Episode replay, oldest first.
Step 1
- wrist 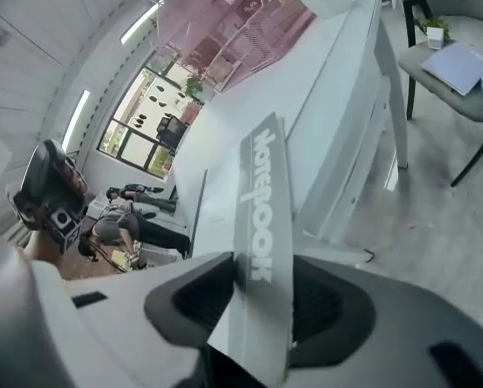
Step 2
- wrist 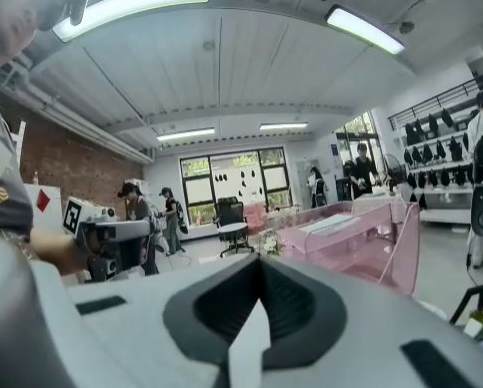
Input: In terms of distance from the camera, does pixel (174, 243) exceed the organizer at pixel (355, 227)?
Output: yes
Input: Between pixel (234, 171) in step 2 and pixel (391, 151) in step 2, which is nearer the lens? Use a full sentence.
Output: Of pixel (391, 151) in step 2 and pixel (234, 171) in step 2, the lower depth value goes to pixel (234, 171) in step 2.
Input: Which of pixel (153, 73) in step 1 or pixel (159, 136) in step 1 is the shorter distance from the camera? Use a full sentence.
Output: Between pixel (153, 73) in step 1 and pixel (159, 136) in step 1, the one more in the foreground is pixel (159, 136) in step 1.
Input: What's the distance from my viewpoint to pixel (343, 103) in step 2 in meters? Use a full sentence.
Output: The distance from the camera to pixel (343, 103) in step 2 is 2.8 m.
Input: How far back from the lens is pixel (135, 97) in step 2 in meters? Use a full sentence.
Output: The picture puts pixel (135, 97) in step 2 at a depth of 1.9 m.
